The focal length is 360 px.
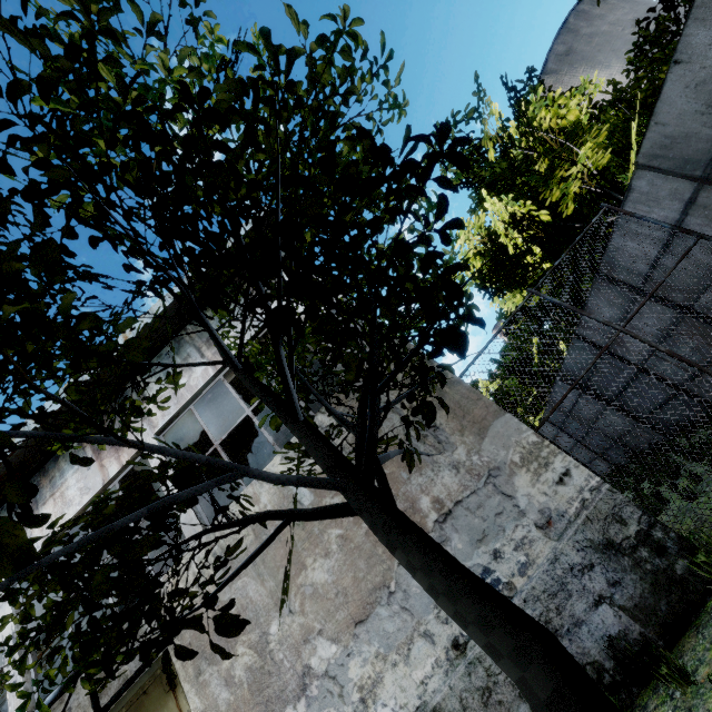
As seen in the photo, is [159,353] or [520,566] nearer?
[520,566]

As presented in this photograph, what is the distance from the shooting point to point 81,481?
7918mm

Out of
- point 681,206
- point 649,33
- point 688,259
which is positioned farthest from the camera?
point 649,33

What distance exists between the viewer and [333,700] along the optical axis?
4.71 metres

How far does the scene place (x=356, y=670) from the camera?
4.77m

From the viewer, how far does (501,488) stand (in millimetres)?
5117

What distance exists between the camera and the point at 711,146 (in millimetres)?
4852

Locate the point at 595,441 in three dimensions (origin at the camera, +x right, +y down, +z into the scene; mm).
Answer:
(10459, 3713, 15531)

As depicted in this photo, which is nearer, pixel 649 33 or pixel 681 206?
pixel 681 206

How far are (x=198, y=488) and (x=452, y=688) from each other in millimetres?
4444

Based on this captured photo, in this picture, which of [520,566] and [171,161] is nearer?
[171,161]

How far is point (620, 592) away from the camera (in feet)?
13.9

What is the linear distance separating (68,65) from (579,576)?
22.2 feet

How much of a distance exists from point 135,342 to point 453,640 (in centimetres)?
511

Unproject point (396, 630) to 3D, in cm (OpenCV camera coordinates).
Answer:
(55, 371, 481)

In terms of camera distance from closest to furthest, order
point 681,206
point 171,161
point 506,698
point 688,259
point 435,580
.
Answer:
point 435,580, point 171,161, point 506,698, point 681,206, point 688,259

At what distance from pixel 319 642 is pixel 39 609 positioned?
39.0ft

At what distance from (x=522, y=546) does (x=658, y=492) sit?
5960 mm

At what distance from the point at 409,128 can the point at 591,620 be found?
18.5 feet

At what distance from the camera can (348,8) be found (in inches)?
108

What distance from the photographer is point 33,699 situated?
6.25 metres

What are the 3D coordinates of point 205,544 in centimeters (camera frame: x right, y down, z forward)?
(-137, 172, 324)

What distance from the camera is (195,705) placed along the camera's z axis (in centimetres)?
523
